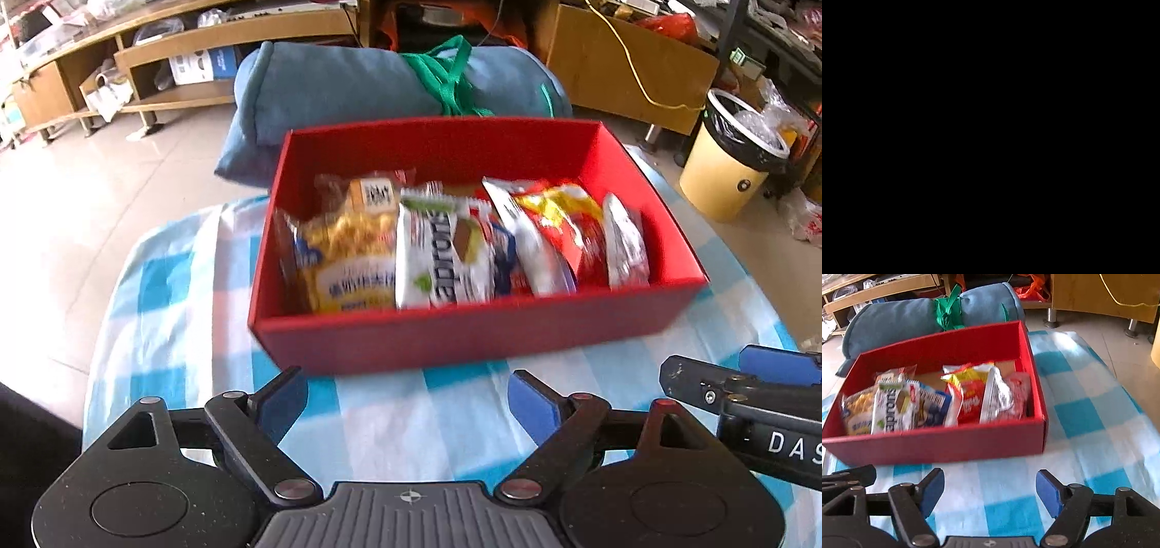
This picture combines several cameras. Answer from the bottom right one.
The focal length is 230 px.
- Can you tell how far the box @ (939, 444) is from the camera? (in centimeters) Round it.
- 23 cm
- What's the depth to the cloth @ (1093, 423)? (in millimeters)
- 272 mm
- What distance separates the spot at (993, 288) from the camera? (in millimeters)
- 440 mm
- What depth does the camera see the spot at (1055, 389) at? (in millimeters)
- 314 mm
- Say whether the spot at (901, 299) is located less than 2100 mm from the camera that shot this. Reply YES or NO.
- YES
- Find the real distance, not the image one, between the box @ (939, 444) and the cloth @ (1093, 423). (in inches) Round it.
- 8 in
